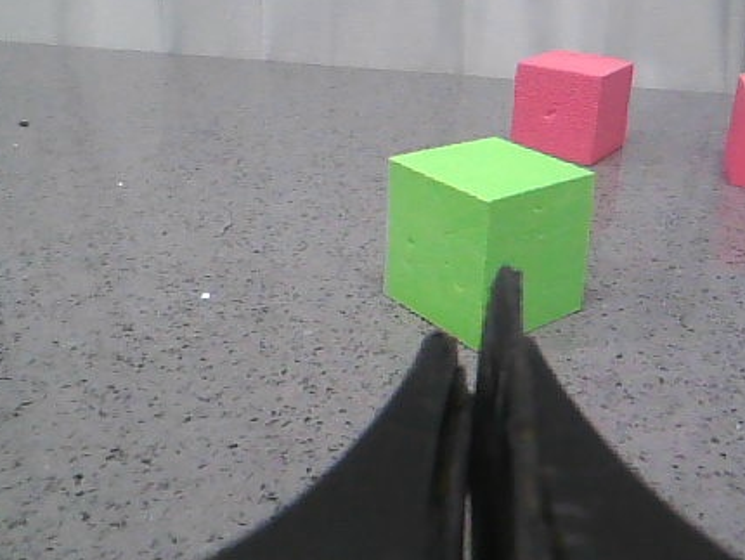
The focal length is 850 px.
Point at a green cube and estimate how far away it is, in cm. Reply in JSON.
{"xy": [487, 241], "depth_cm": 30.5}
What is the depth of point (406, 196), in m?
0.33
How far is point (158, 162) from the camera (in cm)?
50.2
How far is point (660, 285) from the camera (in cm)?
38.7
